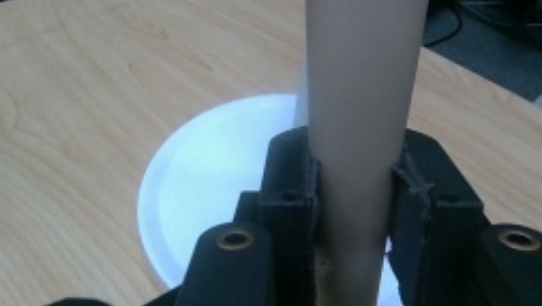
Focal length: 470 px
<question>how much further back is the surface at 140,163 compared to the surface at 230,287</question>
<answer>Around 11.3 inches</answer>
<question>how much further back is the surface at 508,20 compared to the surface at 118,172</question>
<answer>Around 55.2 inches</answer>
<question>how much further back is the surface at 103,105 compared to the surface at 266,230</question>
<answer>Around 12.5 inches</answer>
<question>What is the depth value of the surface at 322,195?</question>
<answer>Around 3.5 inches</answer>
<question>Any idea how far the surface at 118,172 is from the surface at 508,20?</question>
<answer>Around 71.8 inches</answer>
